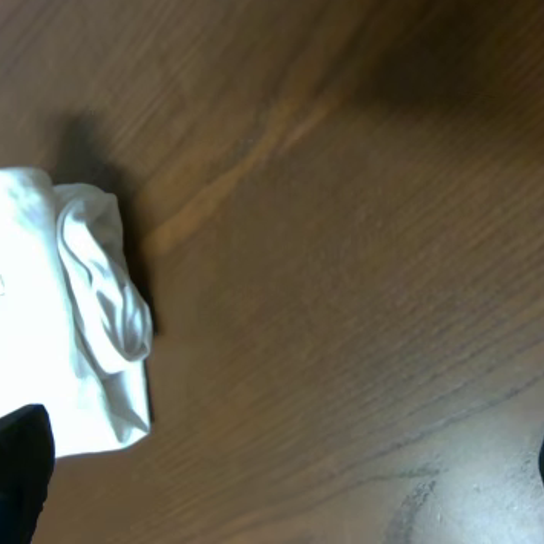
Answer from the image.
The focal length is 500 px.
can u tell if the shirt at (26, 313) is left or right of gripper

left

How far must the end effector move forward until its tips are level with the shirt at (26, 313)?

16.4 centimeters

